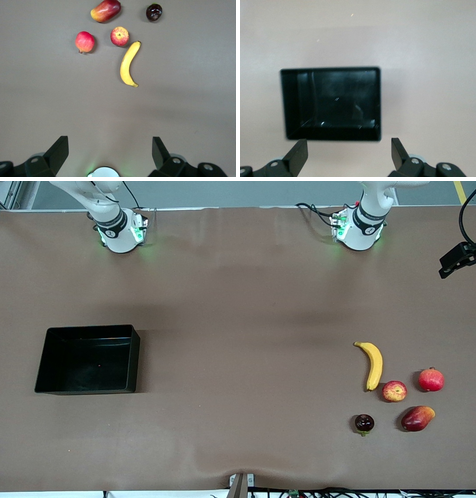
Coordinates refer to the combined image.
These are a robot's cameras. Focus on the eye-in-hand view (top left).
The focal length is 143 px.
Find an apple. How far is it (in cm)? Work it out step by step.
Location: (85, 41)
Edges: (84, 31), (84, 52)
Apparent size = 52 - 31 = 21 px
Actual size ≈ 7.9 cm
Depth = focal length × actual size / apparent size = 143 × 7.9 / 21 = 53.8 cm
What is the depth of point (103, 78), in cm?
64.5
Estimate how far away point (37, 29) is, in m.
0.62
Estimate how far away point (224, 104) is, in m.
0.63
